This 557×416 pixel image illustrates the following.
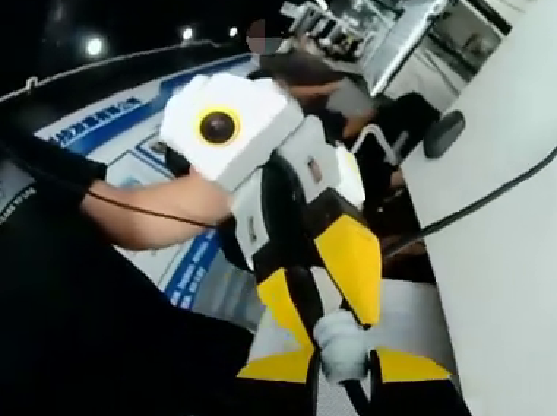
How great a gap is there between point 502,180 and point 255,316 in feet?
4.491

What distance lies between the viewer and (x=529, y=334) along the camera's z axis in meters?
0.170

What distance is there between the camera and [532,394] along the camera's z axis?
0.137m

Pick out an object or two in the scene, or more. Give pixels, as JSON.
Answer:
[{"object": "dark cable", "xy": [358, 396]}]

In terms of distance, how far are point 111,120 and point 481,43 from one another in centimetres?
270.9

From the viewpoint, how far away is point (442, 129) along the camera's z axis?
0.446 metres

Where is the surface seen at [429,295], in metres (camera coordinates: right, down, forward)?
(0.201, 0.122, 0.374)

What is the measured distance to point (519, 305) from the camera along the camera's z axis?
0.195m

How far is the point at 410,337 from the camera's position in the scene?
0.323 m

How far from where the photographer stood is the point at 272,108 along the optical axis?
0.569 ft

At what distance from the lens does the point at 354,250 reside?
0.422ft

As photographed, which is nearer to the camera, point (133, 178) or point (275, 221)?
point (275, 221)

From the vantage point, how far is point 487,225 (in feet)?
0.936

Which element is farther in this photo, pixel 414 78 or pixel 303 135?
pixel 414 78

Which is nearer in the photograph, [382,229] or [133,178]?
[382,229]

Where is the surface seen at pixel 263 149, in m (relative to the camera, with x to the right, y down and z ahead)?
(-0.009, -0.036, 0.189)

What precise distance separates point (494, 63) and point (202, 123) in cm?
54.0

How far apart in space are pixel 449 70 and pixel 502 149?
160.8 cm
